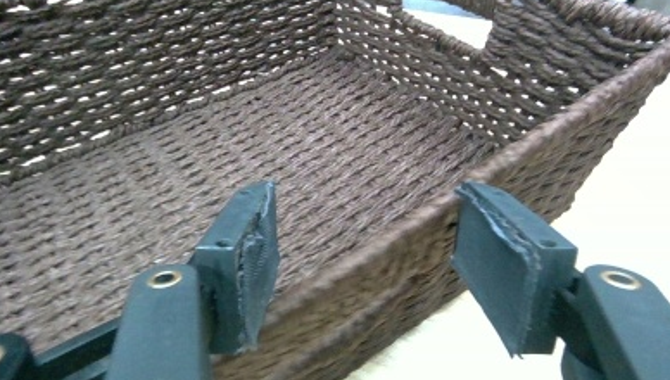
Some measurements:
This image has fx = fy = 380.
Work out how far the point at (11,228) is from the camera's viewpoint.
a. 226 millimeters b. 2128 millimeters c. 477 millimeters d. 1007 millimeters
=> a. 226 millimeters
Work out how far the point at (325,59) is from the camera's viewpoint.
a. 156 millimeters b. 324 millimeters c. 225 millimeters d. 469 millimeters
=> b. 324 millimeters
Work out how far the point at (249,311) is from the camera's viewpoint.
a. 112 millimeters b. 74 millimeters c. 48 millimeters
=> b. 74 millimeters
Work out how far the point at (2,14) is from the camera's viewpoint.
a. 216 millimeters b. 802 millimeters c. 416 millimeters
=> a. 216 millimeters
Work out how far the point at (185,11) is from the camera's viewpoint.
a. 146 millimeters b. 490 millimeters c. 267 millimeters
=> c. 267 millimeters
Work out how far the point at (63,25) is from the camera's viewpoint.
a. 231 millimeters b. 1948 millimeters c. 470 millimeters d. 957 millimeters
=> a. 231 millimeters
